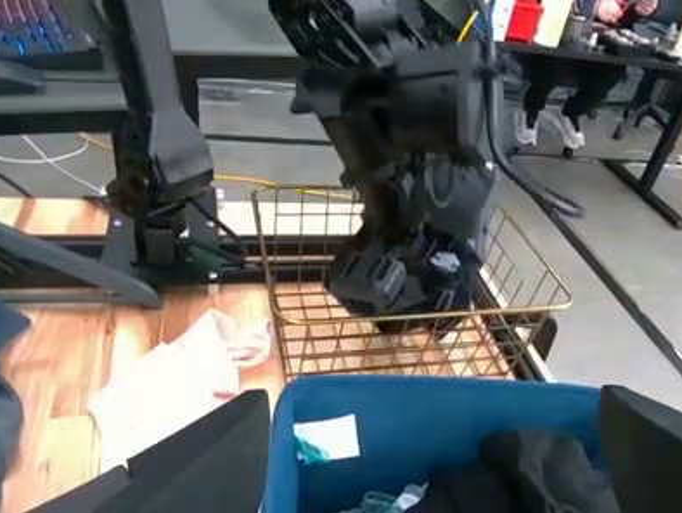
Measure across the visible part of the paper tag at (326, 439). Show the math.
Actual size: about 3.5 cm
Endpoints: (308, 443), (356, 435)
Size in pixels = sqrt((356 - 308)^2 + (443 - 435)^2) = 49 px
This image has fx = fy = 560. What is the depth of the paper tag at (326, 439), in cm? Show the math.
Distance = focal length * actual size / size in pixels = 560 * 3.5 / 49 = 40.0 cm
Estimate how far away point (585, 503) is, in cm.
33.3
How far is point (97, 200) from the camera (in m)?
0.736
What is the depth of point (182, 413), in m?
0.477
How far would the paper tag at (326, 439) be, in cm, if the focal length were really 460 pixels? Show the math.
Distance = focal length * actual size / size in pixels = 460 * 3.5 / 49 = 32.9 cm
